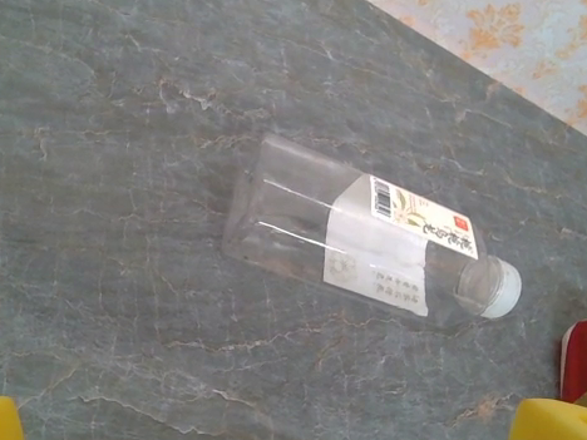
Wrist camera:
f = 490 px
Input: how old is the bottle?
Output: Can't tell the bottle's age from a photo.
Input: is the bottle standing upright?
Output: No, it's lying on its side.
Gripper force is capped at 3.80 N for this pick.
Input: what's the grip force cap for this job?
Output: 3.80 N
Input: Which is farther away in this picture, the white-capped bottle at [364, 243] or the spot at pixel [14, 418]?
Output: The white-capped bottle at [364, 243], it's more distant.
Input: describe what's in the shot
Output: A clear plastic bottle with a white cap and a paper-like label lies on a grey veined surface, with a pale floral-patterned area at top right, a red item at the right edge and yellow gripper tips in the bottom corners.
